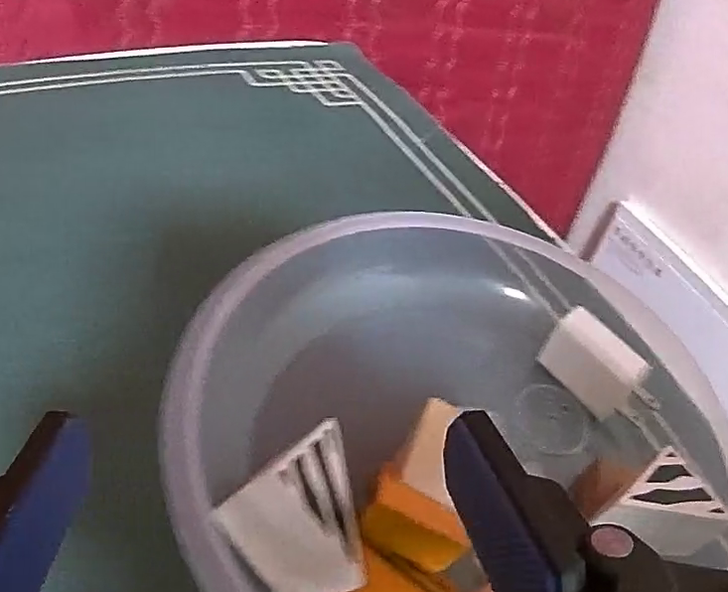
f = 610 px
Relative to the camera, is the spot at pixel (523,428) farther off than the spot at pixel (287,0)? Reply YES or NO.
NO.

What's the z-distance of the spot at pixel (68,442) from the camera, in meters?
0.094

Which would the camera see as farther away: the spot at pixel (351,1) or the spot at pixel (216,68)?
spot at pixel (351,1)

